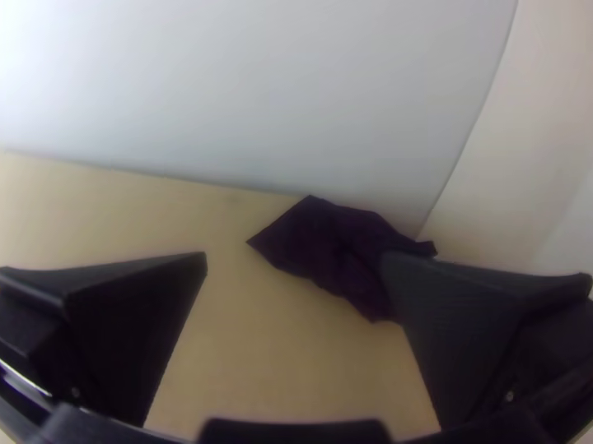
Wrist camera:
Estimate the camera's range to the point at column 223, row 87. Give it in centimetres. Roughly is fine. 54 centimetres or so.
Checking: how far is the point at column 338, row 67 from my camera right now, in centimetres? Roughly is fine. Somewhere near 54 centimetres.
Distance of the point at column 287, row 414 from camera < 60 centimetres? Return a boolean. true
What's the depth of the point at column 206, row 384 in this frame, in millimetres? Estimated at 285 millimetres.
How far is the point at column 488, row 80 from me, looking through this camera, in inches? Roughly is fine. 22 inches or so.
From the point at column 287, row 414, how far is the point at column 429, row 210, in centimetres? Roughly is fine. My estimate is 78 centimetres.
